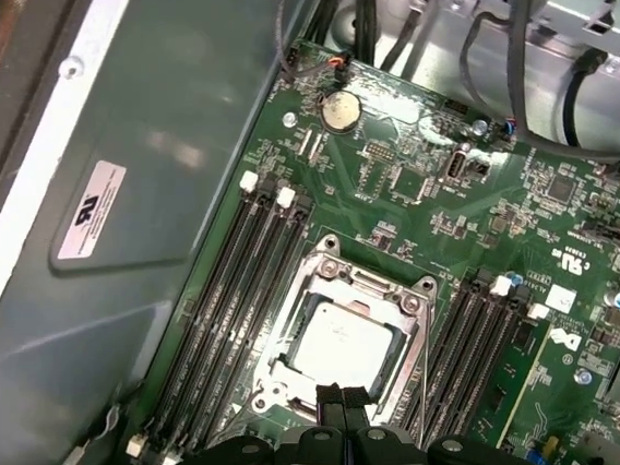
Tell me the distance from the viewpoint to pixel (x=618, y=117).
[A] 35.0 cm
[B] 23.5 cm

[B] 23.5 cm

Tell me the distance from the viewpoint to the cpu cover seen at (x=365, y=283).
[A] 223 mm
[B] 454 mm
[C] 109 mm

[A] 223 mm

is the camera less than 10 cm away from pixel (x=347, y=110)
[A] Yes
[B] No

[B] No

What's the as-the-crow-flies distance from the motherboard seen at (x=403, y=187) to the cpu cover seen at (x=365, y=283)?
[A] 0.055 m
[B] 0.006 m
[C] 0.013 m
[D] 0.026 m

[A] 0.055 m

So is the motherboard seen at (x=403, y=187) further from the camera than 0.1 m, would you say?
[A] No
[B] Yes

[B] Yes

